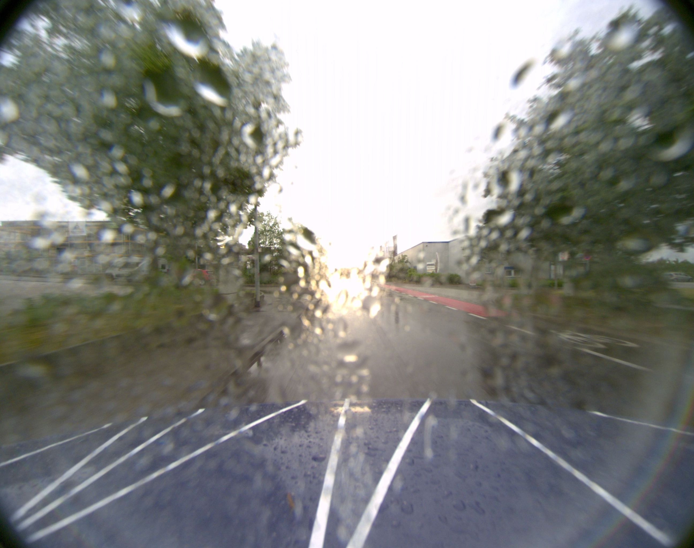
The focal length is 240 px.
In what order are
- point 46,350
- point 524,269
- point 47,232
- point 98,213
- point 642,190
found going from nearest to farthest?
1. point 46,350
2. point 642,190
3. point 98,213
4. point 524,269
5. point 47,232

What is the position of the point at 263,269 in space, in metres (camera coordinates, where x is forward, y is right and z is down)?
(30.99, -10.79, -0.98)

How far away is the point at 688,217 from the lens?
657 centimetres

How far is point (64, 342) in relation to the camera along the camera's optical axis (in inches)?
150

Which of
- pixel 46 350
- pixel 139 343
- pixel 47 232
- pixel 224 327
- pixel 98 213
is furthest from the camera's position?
pixel 47 232

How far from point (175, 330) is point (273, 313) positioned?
4.38m

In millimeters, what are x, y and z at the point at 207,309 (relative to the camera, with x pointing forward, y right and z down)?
(7526, -4357, 1001)

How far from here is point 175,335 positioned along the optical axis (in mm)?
5341

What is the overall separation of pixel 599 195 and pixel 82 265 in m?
47.1

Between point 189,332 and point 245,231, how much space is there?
301 inches

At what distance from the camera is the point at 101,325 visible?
4.83m

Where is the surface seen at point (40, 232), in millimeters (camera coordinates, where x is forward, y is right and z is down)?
(36560, -46214, -6655)

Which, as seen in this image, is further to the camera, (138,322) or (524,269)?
(524,269)

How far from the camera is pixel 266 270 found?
105 ft

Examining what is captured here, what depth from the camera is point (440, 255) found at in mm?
35422

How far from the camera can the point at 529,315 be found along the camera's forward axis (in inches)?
313

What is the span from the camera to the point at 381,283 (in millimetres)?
31677

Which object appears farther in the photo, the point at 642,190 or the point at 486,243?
the point at 486,243

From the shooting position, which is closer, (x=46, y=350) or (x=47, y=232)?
(x=46, y=350)

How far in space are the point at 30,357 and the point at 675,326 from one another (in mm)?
11045

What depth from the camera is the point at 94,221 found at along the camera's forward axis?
3551 centimetres

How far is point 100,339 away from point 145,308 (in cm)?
261

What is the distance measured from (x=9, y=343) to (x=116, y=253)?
4389 cm
